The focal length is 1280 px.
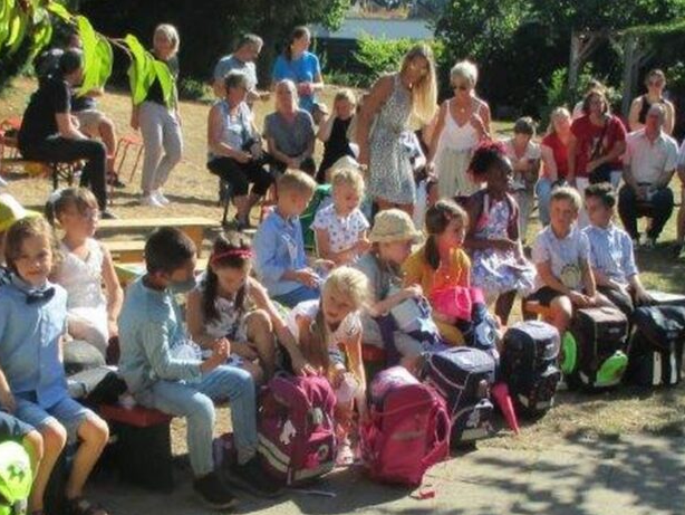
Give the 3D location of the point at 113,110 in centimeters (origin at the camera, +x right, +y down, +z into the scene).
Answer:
(-366, -233, 2053)

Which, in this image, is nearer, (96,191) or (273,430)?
(273,430)

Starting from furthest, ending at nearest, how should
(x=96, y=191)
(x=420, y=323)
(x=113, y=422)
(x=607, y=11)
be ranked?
1. (x=607, y=11)
2. (x=96, y=191)
3. (x=420, y=323)
4. (x=113, y=422)

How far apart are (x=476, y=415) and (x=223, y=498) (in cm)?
176

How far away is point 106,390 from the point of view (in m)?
6.16

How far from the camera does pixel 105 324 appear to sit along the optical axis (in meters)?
6.67

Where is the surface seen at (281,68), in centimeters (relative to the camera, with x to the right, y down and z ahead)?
(-66, -199, 1386)

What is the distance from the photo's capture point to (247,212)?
12.2 metres

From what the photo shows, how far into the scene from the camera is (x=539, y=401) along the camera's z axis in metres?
7.77

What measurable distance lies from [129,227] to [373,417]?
5.77 meters

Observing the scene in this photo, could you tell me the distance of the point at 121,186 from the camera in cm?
1457

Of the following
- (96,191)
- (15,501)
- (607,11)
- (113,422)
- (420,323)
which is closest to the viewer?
(15,501)

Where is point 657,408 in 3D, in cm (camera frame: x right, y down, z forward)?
(199, 96, 809)

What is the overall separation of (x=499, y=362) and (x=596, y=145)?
20.6ft

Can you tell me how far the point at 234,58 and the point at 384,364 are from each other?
6.62 metres

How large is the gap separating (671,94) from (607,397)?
74.7 ft

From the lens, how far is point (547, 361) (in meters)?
7.77

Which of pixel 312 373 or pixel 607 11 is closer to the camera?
pixel 312 373

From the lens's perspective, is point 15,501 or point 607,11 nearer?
point 15,501

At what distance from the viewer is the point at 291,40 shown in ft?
45.2

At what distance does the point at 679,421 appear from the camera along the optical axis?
779 centimetres

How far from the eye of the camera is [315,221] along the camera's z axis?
866cm

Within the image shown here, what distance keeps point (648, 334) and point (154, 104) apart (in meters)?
6.61
